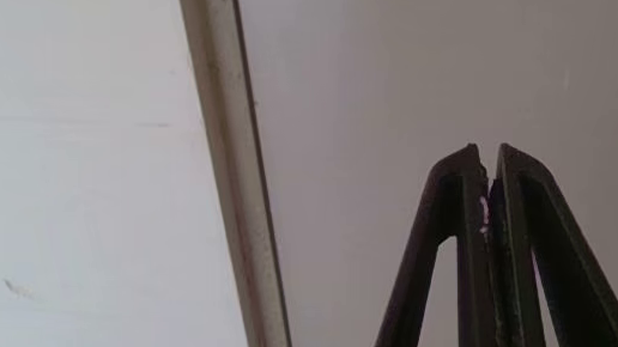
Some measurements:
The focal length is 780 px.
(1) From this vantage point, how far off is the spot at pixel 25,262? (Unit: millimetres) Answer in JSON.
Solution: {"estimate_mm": 802}
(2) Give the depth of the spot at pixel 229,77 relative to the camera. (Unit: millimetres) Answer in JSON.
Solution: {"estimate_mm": 670}
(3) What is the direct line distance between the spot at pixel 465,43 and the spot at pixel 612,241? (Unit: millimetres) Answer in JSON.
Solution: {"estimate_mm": 239}
